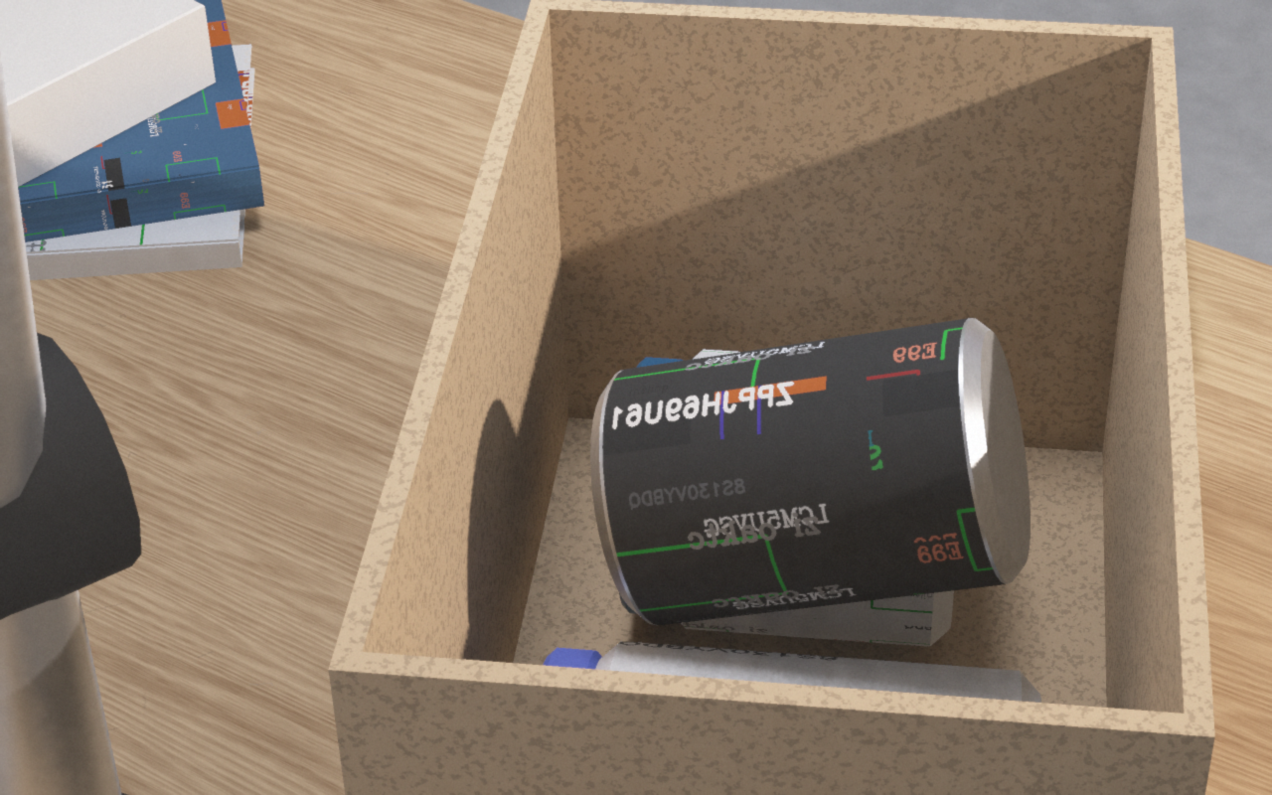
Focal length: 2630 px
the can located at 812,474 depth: 70 cm
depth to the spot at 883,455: 70 cm
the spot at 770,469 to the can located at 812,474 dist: 1 cm
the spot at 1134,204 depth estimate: 84 cm
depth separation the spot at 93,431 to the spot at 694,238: 25 cm
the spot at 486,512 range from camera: 77 cm
